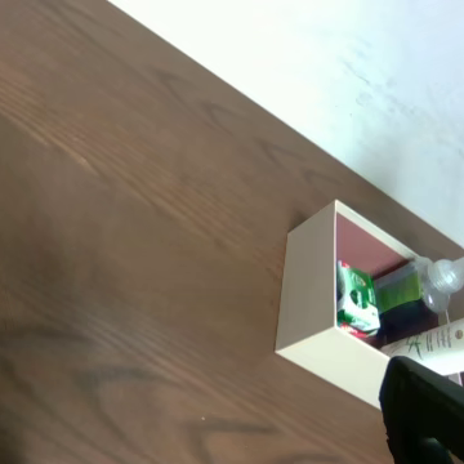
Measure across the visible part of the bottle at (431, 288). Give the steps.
Real size ≈ 7.1 cm
Edge pixels: (416, 258), (444, 311)
Size in pixels = √((444 - 416)² + (311 - 258)²) = 60 px
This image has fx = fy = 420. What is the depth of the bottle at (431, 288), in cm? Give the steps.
Distance from the camera = focal length · real size / size in pixels = 420 · 7.1 / 60 = 49.7 cm
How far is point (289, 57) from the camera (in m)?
0.665
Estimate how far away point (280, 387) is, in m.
0.457
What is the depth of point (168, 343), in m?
0.417
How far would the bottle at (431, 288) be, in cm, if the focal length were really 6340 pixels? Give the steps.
Distance from the camera = focal length · real size / size in pixels = 6340 · 7.1 / 60 = 750.2 cm
